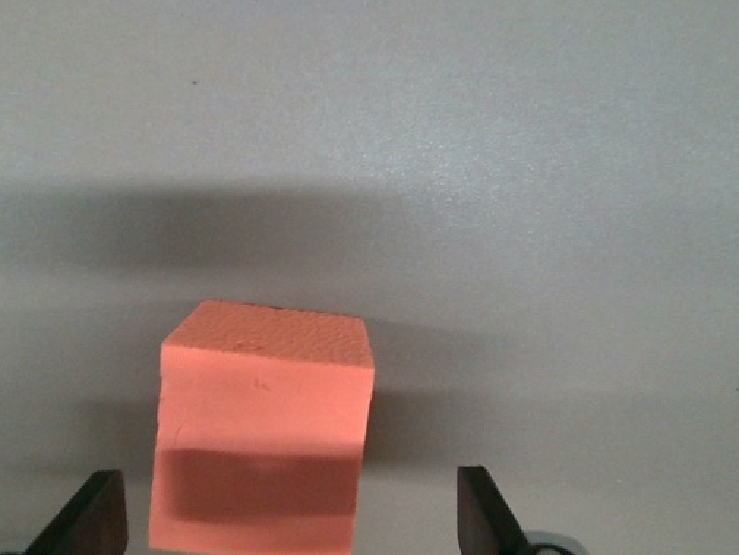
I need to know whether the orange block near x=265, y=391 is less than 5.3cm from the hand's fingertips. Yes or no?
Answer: yes
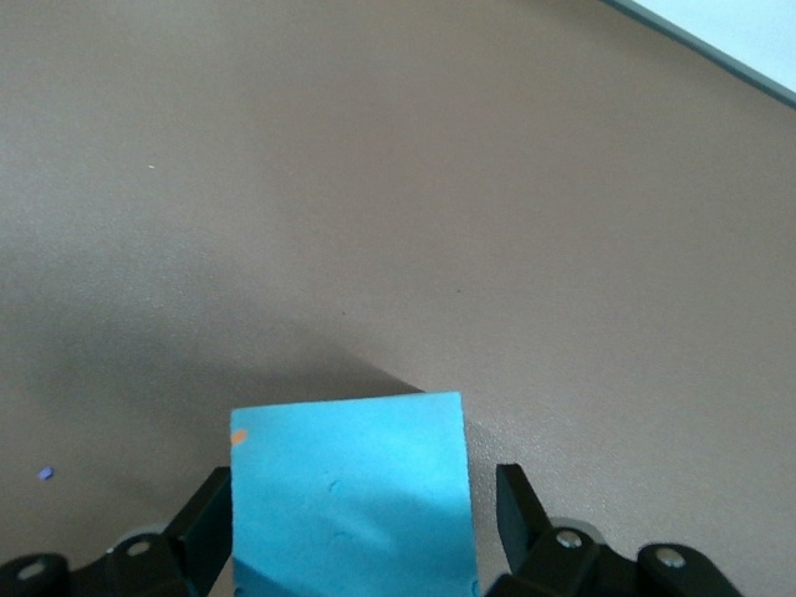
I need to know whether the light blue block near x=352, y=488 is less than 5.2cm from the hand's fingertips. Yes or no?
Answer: yes
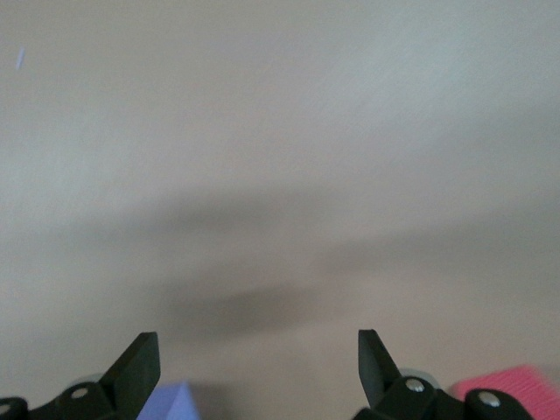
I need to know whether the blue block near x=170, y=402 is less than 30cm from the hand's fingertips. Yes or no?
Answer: yes
